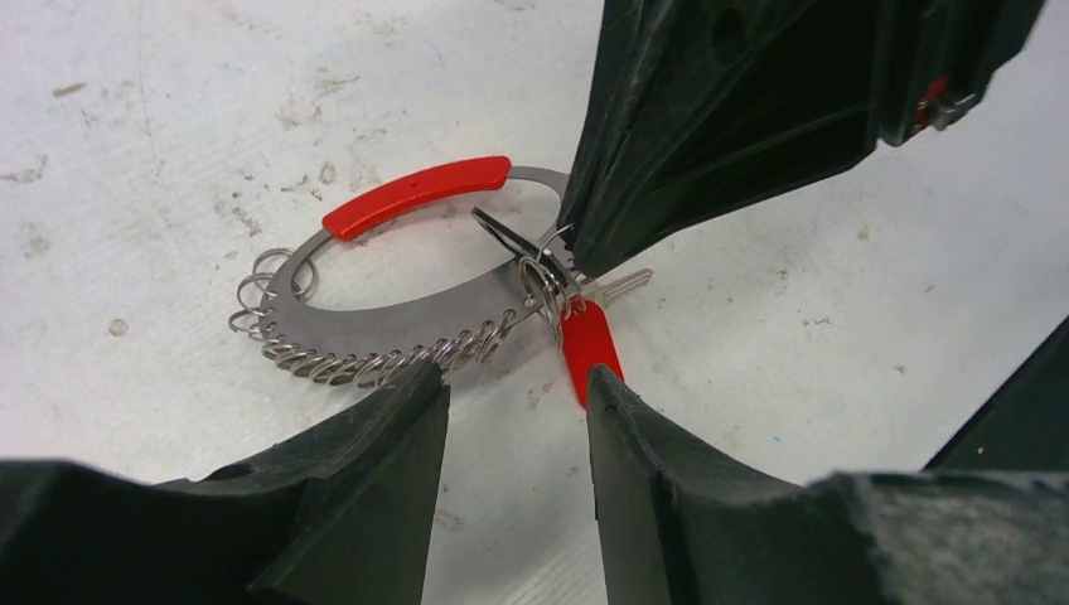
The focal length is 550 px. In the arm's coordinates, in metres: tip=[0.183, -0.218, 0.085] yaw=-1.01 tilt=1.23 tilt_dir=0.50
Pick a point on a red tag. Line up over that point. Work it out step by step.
Red tag: at (588, 337)
Spot straight below the gripper: (484, 413)
Offset right in the picture ≈ 0.041 m
Offset up in the picture ≈ 0.032 m
Picture right, in the arm's axes = (cos(yaw), sin(yaw)) = (cos(-1.01), sin(-1.01)) = (0.532, -0.847)
Picture up, in the arm's axes = (-sin(yaw), cos(yaw)) = (0.847, 0.532)
Move = offset right · picture right + offset up · picture up = 0.041 · (0.532, -0.847) + 0.032 · (0.847, 0.532) = (0.049, -0.018) m
New position = tip + move = (0.183, -0.218) + (0.049, -0.018) = (0.232, -0.236) m
Distance to move = √(0.049² + (-0.018)²) = 0.052 m
Lined up before moving (within 0.02 m)? 0.052 ≥ 0.02, so no
